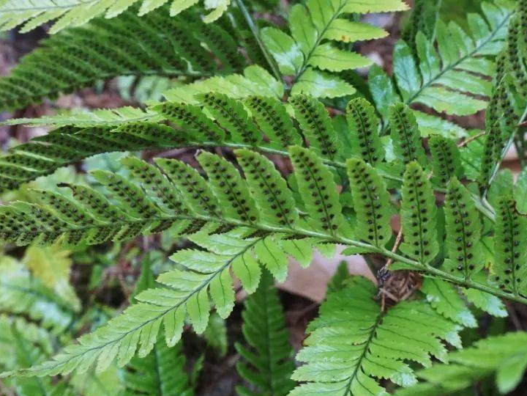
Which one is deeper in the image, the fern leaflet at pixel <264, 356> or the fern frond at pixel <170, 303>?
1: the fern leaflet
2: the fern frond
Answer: 1
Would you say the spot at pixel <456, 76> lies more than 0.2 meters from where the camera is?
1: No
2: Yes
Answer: 2
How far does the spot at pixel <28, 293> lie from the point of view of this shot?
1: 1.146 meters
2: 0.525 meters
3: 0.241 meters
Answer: 2
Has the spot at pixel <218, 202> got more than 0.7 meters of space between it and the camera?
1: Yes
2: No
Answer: 2
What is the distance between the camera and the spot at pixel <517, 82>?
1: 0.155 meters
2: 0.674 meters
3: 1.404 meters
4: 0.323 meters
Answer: 4
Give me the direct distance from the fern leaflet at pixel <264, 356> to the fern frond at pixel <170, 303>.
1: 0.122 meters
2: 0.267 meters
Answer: 1
